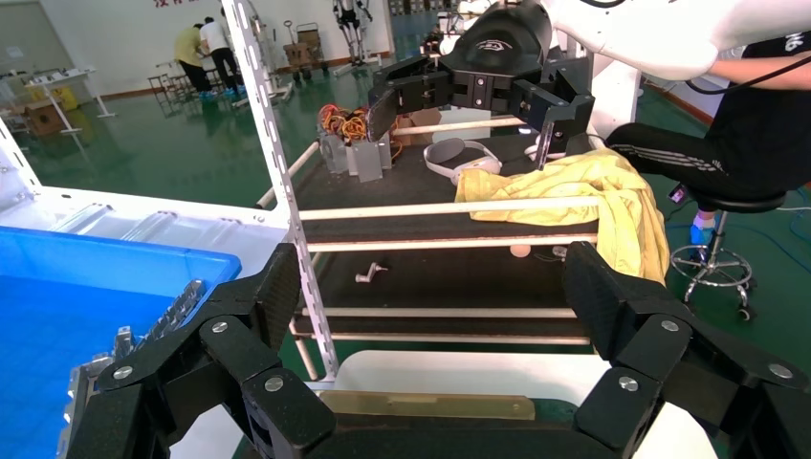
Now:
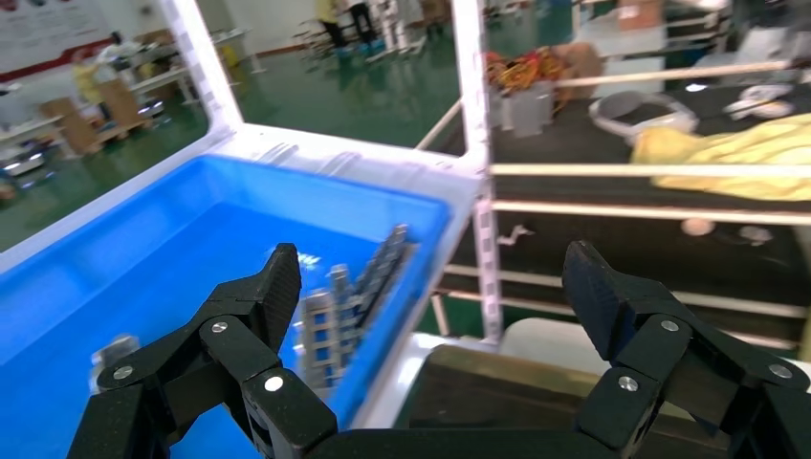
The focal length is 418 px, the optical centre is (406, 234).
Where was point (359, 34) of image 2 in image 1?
[222, 79]
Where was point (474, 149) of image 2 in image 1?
[282, 203]
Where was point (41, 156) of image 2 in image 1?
out of view
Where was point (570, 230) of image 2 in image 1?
[421, 263]
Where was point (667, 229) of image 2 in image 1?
[498, 255]
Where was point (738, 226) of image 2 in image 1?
[549, 246]
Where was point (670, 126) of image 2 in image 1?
[482, 168]
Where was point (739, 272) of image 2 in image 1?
[551, 285]
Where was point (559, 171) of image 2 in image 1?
[392, 212]
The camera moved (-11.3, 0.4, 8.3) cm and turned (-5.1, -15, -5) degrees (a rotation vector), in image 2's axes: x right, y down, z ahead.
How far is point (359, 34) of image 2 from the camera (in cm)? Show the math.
In image 1: (222, 79)
Lens distortion: small
With the camera's turn undone = (222, 79) rotated by (5.1, 15, 5) degrees = (352, 38)
Parallax in x = 352 - 359 = -7 px, too small to triangulate
Depth: about 575.7 cm
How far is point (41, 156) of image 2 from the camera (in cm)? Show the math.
In image 1: out of view, so can't triangulate
Depth: about 419.3 cm
